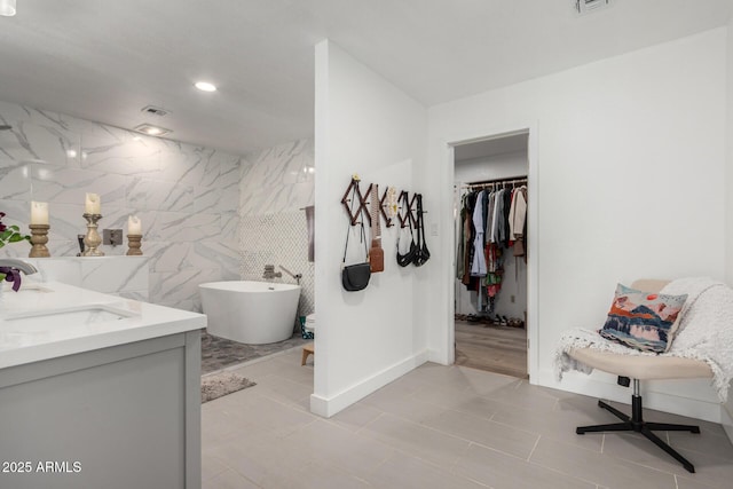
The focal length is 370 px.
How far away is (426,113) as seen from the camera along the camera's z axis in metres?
3.49

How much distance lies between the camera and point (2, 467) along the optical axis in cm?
77

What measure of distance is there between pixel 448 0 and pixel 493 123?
131 centimetres

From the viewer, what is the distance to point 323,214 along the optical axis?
94.1 inches

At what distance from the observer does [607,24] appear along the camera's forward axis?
2209mm

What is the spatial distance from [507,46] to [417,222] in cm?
146

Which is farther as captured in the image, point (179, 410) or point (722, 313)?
point (722, 313)

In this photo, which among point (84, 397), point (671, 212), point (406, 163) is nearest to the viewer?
point (84, 397)

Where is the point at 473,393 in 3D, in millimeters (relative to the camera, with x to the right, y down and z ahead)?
(777, 1081, 2717)

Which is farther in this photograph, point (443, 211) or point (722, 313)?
point (443, 211)

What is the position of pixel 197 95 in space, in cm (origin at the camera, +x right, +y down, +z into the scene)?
(-146, -129, 324)

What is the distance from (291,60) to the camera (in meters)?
2.62

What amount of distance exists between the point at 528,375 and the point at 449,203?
158 cm

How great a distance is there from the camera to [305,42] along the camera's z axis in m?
2.40

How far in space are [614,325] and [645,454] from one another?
26.8 inches

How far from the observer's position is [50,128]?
364cm

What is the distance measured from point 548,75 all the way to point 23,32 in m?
3.52

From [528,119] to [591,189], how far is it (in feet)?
2.37

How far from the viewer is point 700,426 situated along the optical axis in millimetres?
2209

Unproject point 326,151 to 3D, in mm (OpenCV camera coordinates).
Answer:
(-250, -587, 2369)

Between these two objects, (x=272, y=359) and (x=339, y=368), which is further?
(x=272, y=359)

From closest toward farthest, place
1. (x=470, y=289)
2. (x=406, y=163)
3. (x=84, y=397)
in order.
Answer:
(x=84, y=397) → (x=406, y=163) → (x=470, y=289)

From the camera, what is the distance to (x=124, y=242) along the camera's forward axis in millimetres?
4152
